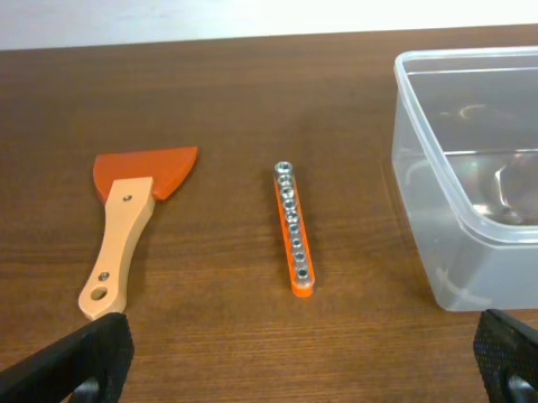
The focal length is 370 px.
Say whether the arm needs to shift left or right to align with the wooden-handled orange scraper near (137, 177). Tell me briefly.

The wooden-handled orange scraper near (137, 177)? left.

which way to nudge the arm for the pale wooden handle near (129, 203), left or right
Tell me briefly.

It's left for the pale wooden handle near (129, 203).

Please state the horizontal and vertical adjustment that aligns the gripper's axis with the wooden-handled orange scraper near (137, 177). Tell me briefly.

Move 15.0 centimetres to the left and 4.9 centimetres down.

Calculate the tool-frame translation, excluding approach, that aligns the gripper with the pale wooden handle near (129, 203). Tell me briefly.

Shift 14.3 centimetres to the left and 5.7 centimetres down.

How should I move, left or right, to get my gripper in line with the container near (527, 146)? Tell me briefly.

Right, as far as I can tell.

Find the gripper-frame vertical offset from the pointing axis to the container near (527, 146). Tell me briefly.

You'd move 3.3 centimetres down.

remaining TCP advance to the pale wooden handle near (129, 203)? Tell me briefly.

Still 19.3 centimetres.

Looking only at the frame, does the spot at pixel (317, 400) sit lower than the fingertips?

Yes.

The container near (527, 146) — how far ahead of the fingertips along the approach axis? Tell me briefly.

Approximately 26.9 centimetres.

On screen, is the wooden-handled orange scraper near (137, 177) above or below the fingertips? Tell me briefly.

In the frame, the wooden-handled orange scraper near (137, 177) is above the fingertips.

